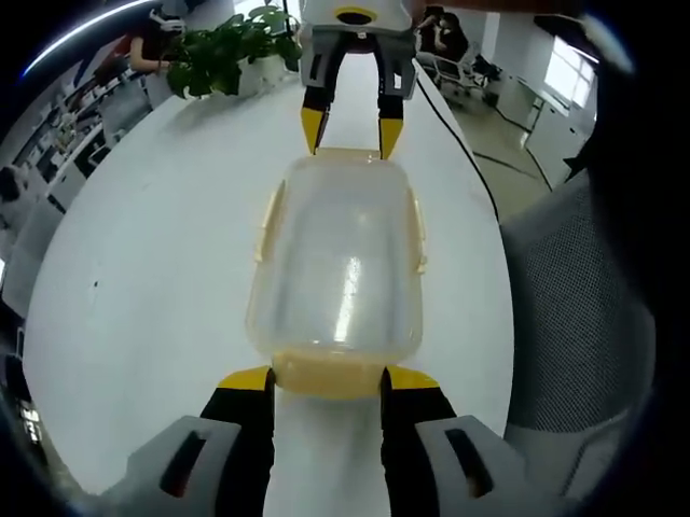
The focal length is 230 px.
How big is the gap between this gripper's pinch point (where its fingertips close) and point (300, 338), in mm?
52

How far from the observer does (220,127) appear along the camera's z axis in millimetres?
388

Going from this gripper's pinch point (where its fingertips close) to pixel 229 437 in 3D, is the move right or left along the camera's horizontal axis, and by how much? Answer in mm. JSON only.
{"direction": "left", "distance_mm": 30}

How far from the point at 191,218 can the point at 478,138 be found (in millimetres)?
2608

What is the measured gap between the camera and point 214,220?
0.259 m

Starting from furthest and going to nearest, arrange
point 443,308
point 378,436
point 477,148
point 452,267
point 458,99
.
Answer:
point 458,99 → point 477,148 → point 452,267 → point 443,308 → point 378,436

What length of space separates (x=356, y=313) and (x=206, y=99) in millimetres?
810

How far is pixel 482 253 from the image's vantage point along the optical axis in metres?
0.232

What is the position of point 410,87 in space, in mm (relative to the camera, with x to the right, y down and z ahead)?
(63, -150, 148)

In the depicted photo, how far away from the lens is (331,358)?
0.360 feet

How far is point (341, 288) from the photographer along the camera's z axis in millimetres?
186

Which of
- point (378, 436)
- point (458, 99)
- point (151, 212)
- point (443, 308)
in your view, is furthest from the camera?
point (458, 99)

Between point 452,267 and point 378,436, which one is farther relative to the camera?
point 452,267

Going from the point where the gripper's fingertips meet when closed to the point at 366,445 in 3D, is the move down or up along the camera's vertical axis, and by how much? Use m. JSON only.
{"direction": "down", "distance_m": 0.104}

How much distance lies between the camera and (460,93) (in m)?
2.486

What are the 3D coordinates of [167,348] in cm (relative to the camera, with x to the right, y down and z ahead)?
(-18.0, 9.3, 18.0)

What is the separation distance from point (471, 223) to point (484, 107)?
3713 mm

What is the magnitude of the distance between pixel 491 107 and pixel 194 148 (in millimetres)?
4036

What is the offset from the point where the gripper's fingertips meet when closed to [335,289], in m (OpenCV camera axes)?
(0.001, -0.028, 0.061)

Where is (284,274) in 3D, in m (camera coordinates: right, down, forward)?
(-0.046, 0.011, 0.194)

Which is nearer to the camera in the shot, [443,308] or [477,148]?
[443,308]

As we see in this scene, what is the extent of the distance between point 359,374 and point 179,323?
0.200 metres

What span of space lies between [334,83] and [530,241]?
0.294 metres

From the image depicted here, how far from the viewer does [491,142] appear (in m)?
1.795

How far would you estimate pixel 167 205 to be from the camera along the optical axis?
0.918 feet

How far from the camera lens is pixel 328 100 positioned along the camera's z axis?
17.0 cm

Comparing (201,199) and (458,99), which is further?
(458,99)
